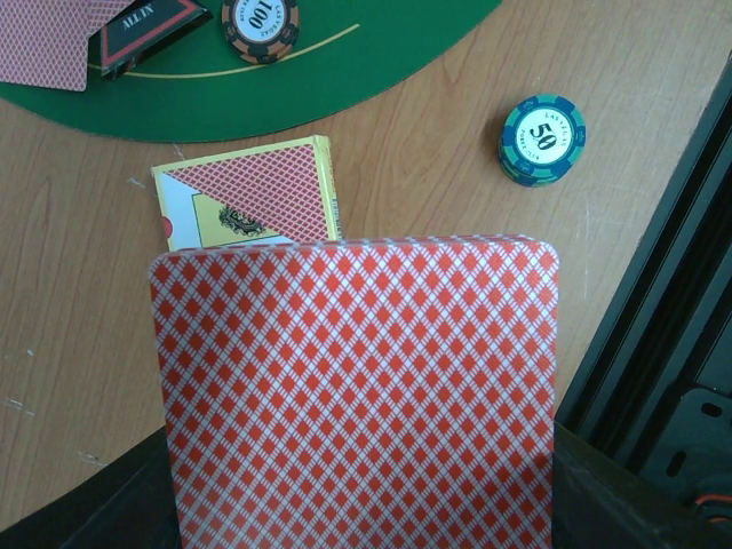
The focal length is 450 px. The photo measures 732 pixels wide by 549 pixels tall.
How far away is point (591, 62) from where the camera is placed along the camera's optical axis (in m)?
0.23

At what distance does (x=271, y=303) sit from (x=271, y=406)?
0.65 inches

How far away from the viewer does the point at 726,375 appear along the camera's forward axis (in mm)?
243

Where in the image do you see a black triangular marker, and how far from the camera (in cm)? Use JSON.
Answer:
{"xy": [143, 29], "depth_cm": 23.3}

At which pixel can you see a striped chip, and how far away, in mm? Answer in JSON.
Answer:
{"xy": [261, 21], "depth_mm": 227}

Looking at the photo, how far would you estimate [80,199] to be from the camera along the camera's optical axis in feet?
0.86

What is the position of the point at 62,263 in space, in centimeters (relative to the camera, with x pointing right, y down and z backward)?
(-18.1, -0.8, -26.8)

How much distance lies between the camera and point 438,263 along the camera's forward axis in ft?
0.22

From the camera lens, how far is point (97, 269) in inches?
10.47

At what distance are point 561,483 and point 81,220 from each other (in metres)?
0.28

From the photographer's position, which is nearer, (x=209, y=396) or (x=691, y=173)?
(x=209, y=396)

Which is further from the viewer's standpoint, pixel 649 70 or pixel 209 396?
pixel 649 70

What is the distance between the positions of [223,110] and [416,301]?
218 millimetres

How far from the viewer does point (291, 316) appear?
2.68 inches

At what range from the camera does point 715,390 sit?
9.60 inches

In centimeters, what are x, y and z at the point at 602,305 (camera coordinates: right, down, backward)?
(13.1, 1.6, -24.2)

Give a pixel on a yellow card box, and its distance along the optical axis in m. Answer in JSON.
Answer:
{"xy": [246, 206], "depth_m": 0.232}

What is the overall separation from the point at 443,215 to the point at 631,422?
0.16 meters

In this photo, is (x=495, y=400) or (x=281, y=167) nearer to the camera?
(x=495, y=400)

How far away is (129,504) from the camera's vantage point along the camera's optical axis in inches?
2.38
